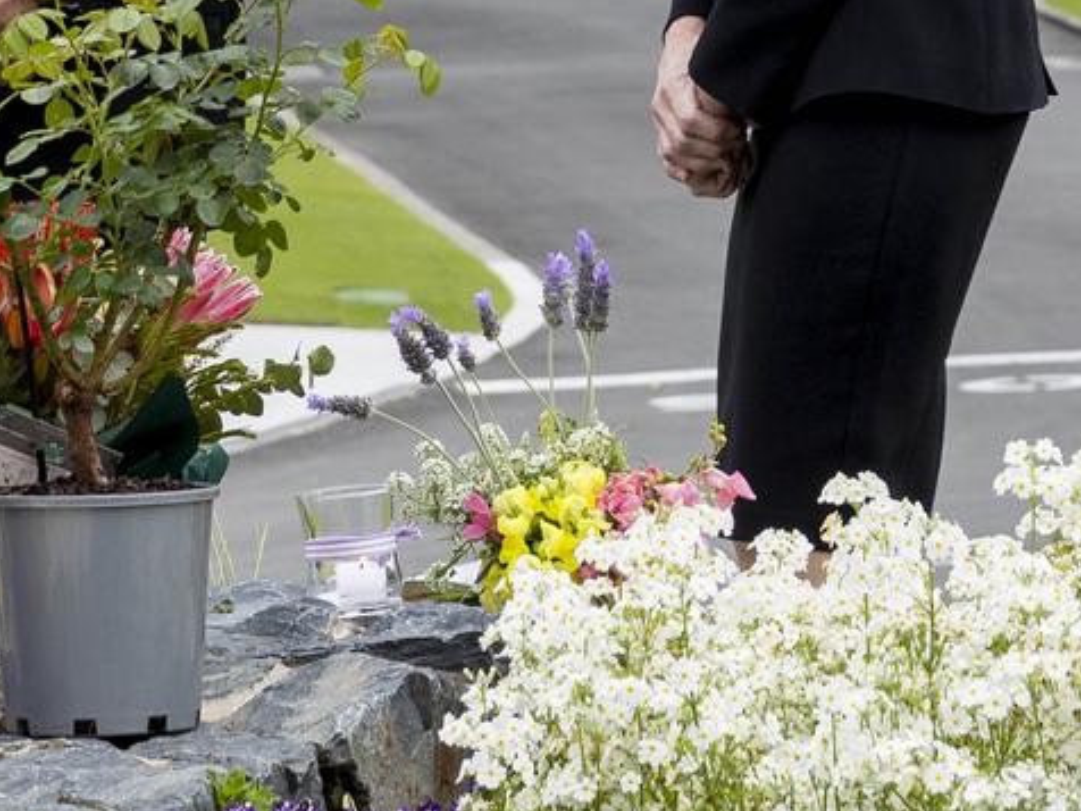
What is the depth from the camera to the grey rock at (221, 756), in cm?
460.9
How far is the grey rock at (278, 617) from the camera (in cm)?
544.1
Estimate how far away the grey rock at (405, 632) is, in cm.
509.4
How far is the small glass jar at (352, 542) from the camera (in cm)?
587.5
